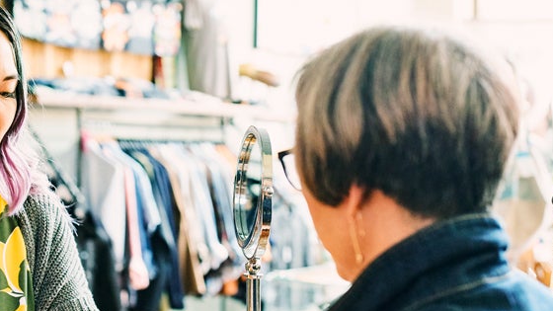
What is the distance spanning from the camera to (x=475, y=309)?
3.13 feet

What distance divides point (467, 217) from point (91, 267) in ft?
12.5

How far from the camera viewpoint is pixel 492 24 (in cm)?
860

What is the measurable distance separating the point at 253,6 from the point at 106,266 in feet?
9.32

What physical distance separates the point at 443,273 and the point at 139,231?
4253 millimetres

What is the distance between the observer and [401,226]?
100cm

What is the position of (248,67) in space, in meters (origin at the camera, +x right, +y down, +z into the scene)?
(-0.18, -0.54, 6.60)

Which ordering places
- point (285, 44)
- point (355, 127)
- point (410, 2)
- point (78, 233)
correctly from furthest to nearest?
point (410, 2)
point (285, 44)
point (78, 233)
point (355, 127)

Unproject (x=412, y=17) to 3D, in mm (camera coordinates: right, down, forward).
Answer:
(131, -133, 1066)

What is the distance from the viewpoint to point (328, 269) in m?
5.49

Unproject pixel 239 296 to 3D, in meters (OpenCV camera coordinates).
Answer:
(-0.23, 0.89, 6.67)

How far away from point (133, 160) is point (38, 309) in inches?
132

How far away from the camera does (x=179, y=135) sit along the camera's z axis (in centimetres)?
624

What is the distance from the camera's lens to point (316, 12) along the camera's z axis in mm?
7684

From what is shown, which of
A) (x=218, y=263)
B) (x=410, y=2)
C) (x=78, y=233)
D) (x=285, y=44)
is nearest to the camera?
(x=78, y=233)

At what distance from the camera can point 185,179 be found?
216 inches

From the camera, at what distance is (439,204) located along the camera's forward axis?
0.99 m

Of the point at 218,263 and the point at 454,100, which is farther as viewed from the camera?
the point at 218,263

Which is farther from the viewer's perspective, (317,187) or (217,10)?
(217,10)

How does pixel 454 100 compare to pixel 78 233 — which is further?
pixel 78 233

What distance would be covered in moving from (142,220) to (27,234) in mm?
3191

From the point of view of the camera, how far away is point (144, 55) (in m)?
5.99

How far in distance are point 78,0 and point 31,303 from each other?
3596mm
